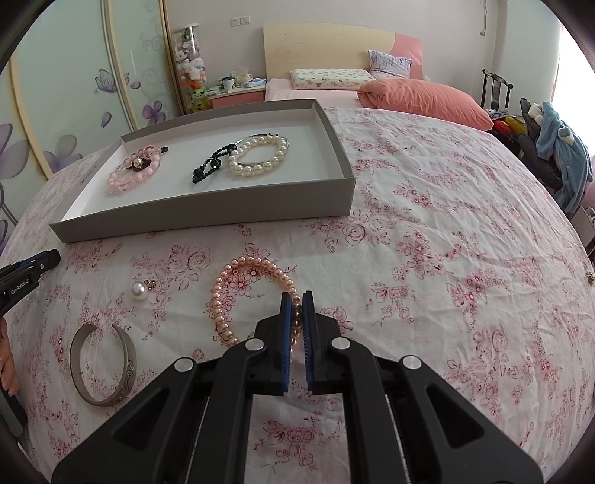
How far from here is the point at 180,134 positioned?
29.0 centimetres

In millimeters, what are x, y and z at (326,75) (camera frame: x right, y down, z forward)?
(224, -1266, 1412)

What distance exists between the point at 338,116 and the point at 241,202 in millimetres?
254

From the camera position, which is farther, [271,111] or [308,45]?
[308,45]

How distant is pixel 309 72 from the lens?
1.465m

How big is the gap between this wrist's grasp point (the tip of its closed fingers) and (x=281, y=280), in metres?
0.019

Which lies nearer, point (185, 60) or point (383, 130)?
point (383, 130)

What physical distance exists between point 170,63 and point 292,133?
2211 mm

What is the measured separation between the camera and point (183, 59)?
4.306 feet

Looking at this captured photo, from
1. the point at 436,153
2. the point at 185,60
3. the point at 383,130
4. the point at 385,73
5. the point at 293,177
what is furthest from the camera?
the point at 385,73

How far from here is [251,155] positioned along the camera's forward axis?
23.6 centimetres

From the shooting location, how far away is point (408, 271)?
13.9 cm

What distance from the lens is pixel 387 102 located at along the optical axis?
2.808 feet

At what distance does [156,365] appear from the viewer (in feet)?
0.338

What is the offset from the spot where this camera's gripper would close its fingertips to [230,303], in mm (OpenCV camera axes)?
(-41, 1, 1)

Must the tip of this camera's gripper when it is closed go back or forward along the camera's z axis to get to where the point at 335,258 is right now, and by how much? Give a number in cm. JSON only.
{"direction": "forward", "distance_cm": 2.0}

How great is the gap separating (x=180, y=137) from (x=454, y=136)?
450 mm

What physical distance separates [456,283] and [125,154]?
1.518 feet

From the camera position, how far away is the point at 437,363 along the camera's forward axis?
99 millimetres

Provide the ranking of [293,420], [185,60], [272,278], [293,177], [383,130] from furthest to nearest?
[185,60] → [383,130] → [293,177] → [272,278] → [293,420]

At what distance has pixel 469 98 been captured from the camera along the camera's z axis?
2.707 ft

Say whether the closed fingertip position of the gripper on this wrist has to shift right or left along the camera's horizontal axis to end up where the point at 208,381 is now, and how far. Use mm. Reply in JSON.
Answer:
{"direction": "left", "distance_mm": 31}

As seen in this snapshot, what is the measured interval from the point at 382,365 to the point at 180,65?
89.86 inches

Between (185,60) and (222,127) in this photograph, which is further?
(185,60)

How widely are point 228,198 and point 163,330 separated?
0.096 m

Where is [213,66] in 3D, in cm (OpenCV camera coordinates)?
(-77.8, -163.0, 156.4)

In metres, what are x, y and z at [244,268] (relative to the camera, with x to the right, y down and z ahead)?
(-0.034, 0.017, 0.146)
